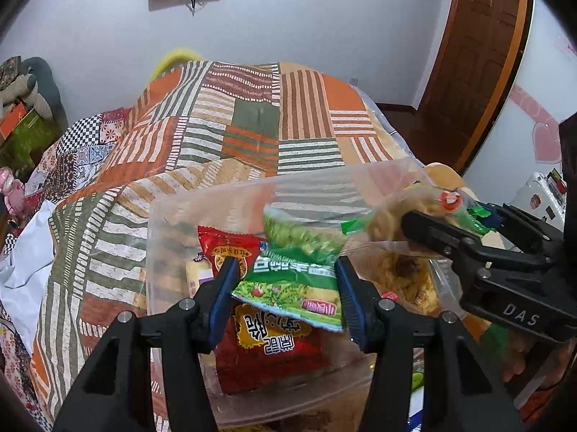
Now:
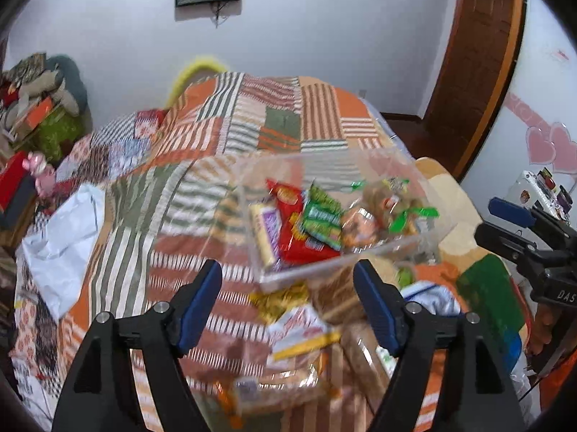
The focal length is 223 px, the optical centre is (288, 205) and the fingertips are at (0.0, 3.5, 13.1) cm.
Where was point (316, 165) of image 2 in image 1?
[291, 187]
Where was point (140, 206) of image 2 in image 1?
[65, 253]
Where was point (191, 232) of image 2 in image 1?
[117, 297]
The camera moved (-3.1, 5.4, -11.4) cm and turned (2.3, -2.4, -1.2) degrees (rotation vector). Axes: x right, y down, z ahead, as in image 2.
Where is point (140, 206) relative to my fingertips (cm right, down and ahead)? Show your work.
In image 1: (65, 253)
Lens distortion: too large to triangulate
Depth ≈ 26.9 cm
Right of the camera ≈ -21.3 cm
Down from the camera ≈ 0.2 cm
Offset = (right, down, depth) − fingertips = (-21.3, 0.2, 26.9) − (0.0, 3.5, 13.1) = (-21.3, -3.3, 13.8) cm
If I closed now, would that point be between the fingertips? no
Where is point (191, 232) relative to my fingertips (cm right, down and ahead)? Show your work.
In image 1: (117, 297)
Lens distortion: too large to triangulate
Depth ≈ 26.4 cm
Right of the camera ≈ -12.4 cm
Down from the camera ≈ 3.5 cm
Offset = (right, down, depth) − fingertips = (-12.4, 3.5, 26.4) − (0.0, 3.5, 13.1) = (-12.4, 0.0, 13.3) cm
If I closed now, would that point be between the fingertips? no
